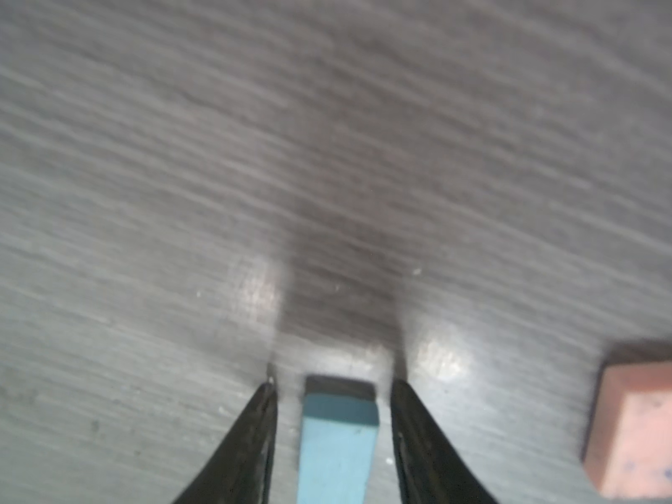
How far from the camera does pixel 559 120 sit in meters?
0.06

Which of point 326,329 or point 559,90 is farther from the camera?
point 326,329

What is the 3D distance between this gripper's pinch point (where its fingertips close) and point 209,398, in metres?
0.04

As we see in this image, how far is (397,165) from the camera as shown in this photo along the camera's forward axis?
0.07 m

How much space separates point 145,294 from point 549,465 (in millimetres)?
150

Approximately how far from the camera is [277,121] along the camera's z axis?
0.07 m

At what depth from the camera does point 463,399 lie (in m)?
0.10

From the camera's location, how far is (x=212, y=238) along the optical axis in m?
0.08

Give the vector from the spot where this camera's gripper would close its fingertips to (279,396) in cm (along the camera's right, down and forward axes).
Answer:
(-1.8, 0.0, 0.3)

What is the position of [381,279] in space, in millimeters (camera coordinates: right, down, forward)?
(13, 7, 81)

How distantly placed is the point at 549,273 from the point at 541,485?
0.09m

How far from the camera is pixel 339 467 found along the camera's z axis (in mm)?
96

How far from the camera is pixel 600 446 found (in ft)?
0.31

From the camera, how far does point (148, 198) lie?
0.244ft

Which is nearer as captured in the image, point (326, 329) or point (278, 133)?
point (278, 133)

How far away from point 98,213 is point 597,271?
0.14m

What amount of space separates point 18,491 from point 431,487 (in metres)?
0.18

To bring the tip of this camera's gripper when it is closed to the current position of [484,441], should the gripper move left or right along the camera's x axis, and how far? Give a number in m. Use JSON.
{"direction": "right", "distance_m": 0.055}

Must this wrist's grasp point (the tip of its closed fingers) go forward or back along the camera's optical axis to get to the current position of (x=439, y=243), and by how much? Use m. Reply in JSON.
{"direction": "back", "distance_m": 0.021}

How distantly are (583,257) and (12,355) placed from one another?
0.604 feet

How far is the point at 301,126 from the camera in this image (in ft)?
0.22

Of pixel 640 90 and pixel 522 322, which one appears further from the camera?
pixel 522 322

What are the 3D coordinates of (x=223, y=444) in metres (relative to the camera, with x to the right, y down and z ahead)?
(-0.027, 0.043, 0.068)

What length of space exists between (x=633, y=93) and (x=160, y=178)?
11.2 cm

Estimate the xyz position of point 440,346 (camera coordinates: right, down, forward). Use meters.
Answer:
(0.032, 0.027, 0.088)
